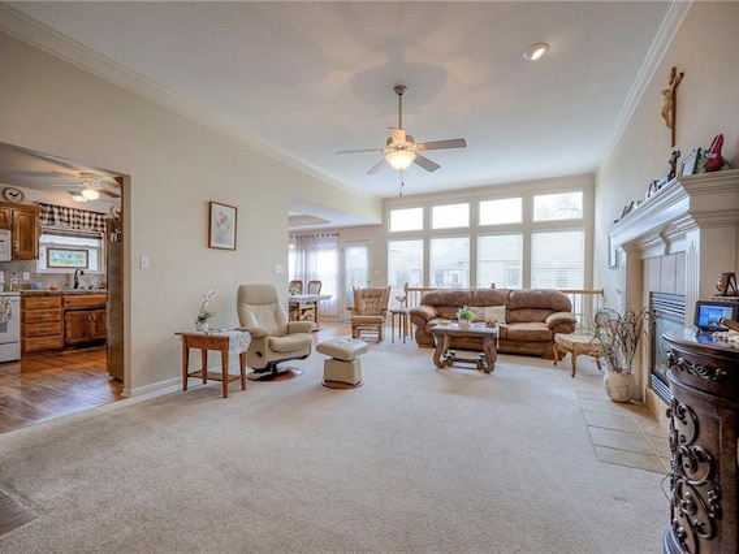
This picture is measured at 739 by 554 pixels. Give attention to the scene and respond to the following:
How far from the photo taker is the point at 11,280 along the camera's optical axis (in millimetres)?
5116

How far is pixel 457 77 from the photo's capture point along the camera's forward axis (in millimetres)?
3205

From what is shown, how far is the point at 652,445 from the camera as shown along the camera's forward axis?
2.37m

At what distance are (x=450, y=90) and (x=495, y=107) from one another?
0.67 metres

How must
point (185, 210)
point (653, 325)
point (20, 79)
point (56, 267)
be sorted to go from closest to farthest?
point (20, 79) < point (653, 325) < point (185, 210) < point (56, 267)

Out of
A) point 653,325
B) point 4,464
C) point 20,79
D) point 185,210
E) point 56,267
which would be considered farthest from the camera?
point 56,267

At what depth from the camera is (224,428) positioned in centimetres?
259

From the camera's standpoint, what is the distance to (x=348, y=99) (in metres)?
3.58

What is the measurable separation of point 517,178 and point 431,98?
3.65 meters

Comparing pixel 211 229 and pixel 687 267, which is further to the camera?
pixel 211 229

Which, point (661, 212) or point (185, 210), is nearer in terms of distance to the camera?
point (661, 212)

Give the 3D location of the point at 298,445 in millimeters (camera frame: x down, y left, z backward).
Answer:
(1132, 480, -2338)

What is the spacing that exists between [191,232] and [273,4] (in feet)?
7.82

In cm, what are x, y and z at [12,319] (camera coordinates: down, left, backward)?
(55, 466, -448)

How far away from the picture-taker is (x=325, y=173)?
602 cm

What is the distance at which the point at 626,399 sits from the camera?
10.4 feet

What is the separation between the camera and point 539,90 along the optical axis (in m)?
3.45

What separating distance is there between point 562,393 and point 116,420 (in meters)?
3.95

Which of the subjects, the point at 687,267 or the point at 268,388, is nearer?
the point at 687,267

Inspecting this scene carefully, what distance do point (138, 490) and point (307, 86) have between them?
338cm

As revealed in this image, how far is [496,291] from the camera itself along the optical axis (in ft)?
19.8

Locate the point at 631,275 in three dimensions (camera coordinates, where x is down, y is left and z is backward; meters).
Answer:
(-0.02, -2.65, -3.58)

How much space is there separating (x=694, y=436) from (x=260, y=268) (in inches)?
177
